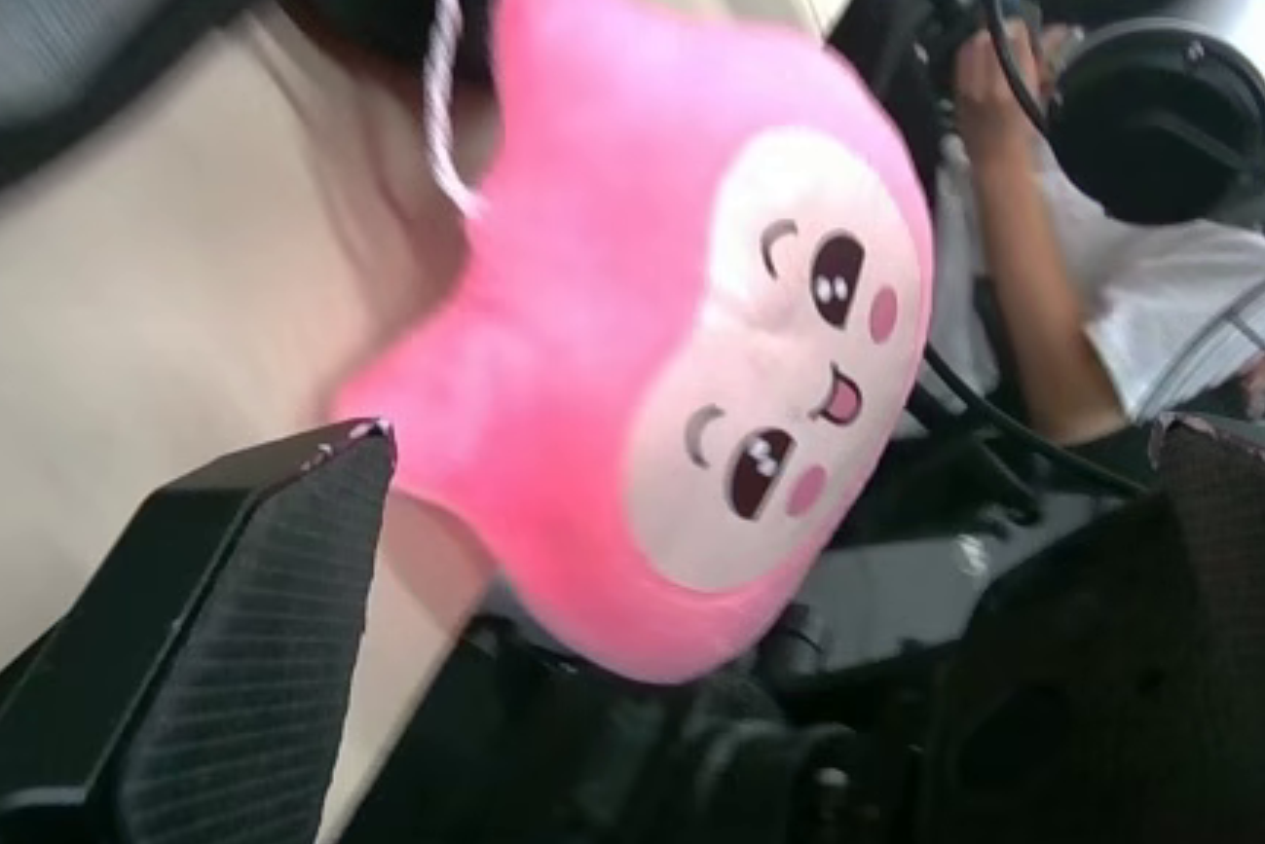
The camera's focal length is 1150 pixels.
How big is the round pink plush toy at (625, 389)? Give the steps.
Physical span ≈ 9.8 cm
Edges: (537, 618), (766, 27)
Span in pixels = √((766 − 537)² + (618 − 27)²) = 634 px
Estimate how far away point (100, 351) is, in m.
0.134
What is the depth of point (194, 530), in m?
0.073
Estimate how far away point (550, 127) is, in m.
0.169
